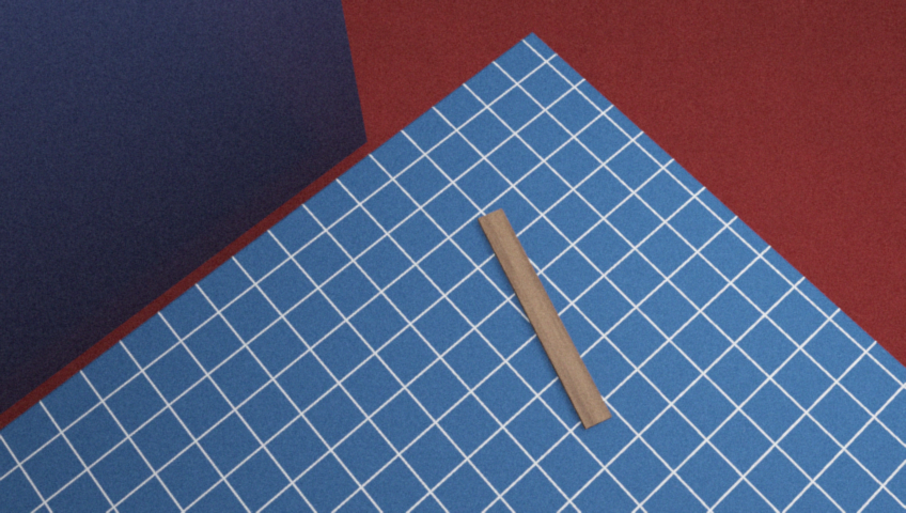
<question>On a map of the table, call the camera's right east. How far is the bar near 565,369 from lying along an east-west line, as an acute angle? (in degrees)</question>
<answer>65</answer>
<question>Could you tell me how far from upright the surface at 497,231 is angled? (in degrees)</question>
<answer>90</answer>
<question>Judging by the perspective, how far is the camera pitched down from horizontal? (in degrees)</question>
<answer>68</answer>
